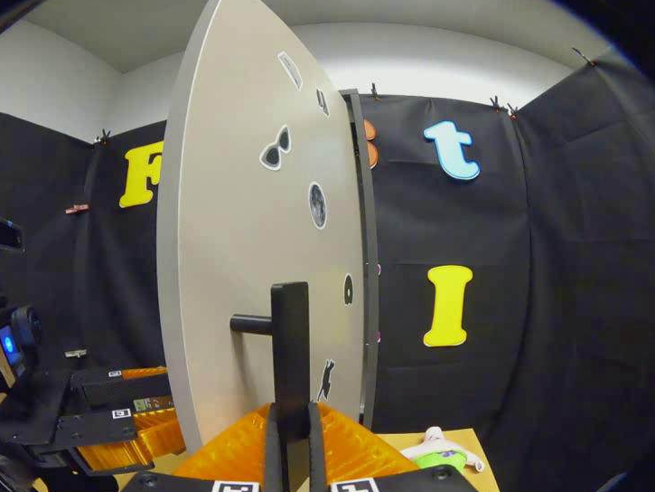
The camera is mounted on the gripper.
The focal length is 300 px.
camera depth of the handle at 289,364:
11.5 cm
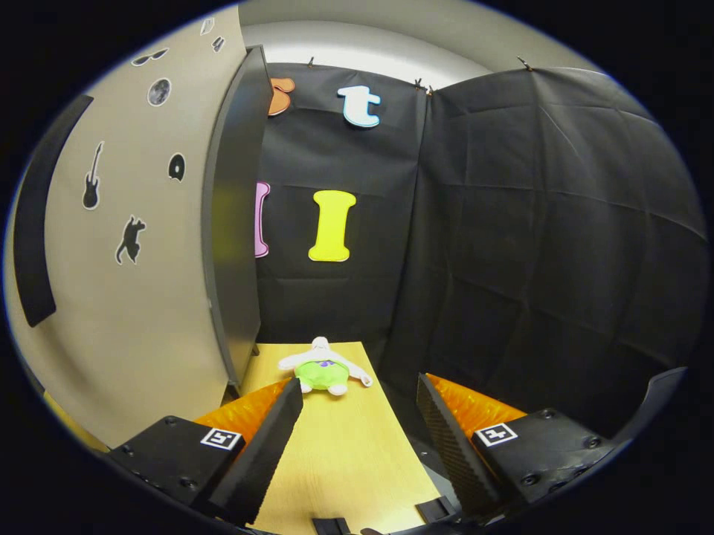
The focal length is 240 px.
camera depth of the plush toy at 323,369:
55.3 cm
